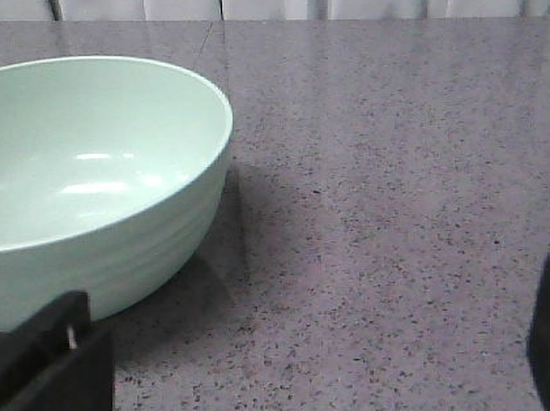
Camera-to-bowl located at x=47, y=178 range? Answer in inches. No need to be exact. Write numbers in words.
Seventeen inches
With respect to the gripper, is the bowl located on the left or on the right?
Left
